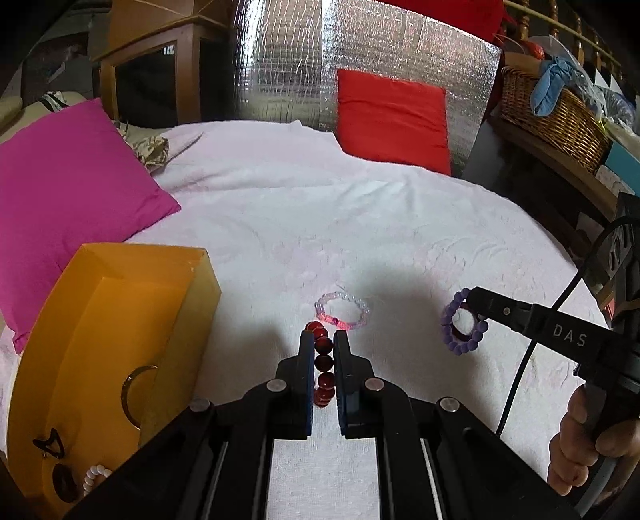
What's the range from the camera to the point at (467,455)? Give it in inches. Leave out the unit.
1.6
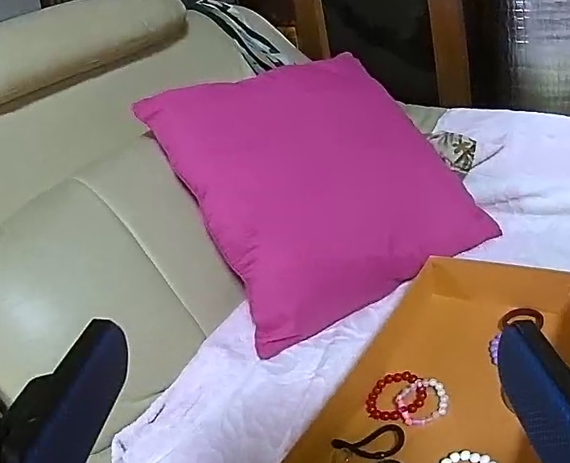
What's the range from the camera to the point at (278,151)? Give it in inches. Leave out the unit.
23.7
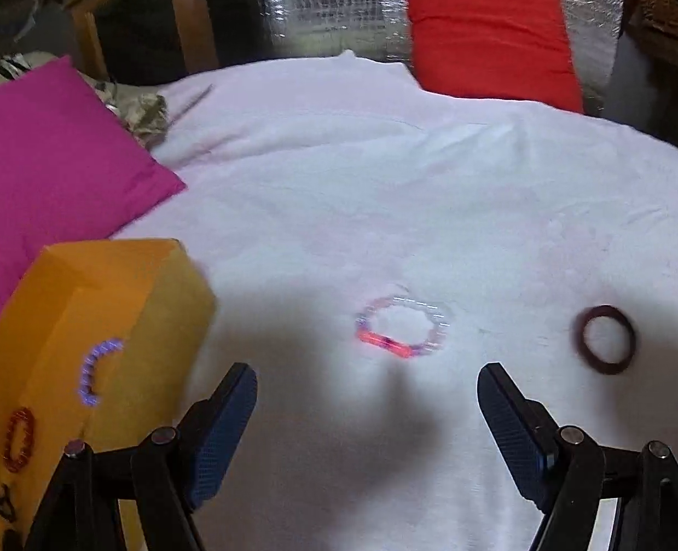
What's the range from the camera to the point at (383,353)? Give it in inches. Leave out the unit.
7.7
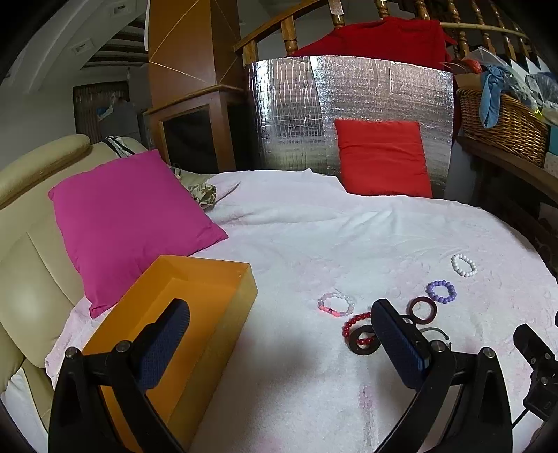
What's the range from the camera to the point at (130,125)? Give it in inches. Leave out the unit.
114.7
